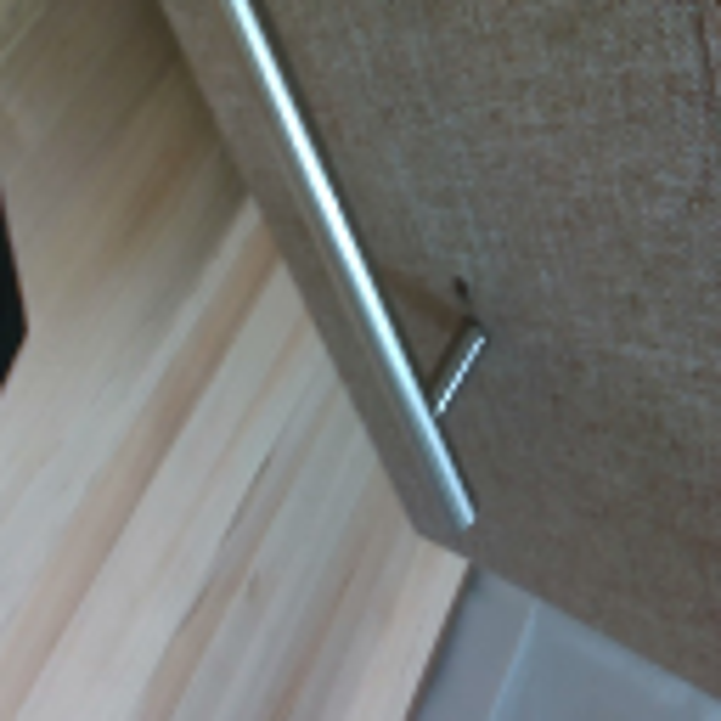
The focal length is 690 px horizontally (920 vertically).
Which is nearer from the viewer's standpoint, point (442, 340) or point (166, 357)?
point (442, 340)

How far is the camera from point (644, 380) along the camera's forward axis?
0.598ft

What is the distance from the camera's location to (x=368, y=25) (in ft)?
0.592

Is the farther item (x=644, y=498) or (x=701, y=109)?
(x=644, y=498)

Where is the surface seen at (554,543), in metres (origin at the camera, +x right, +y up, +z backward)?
(0.074, -0.053, -0.268)

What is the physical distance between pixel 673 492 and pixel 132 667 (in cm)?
40.2

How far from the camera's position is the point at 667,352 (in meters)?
0.171

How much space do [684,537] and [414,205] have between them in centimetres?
10.9

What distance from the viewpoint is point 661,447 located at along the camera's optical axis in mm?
193

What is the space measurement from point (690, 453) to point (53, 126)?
15.06 inches

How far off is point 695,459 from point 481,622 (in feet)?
1.816

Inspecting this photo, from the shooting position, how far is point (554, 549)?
0.885 feet

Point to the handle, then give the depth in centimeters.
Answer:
[352, 267], 19.0 centimeters

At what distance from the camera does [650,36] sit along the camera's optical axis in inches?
5.16

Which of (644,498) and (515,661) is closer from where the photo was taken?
(644,498)

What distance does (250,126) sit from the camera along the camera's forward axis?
25.2cm

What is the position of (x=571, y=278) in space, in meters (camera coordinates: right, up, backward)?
(0.054, 0.015, -0.180)

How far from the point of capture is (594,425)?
208mm
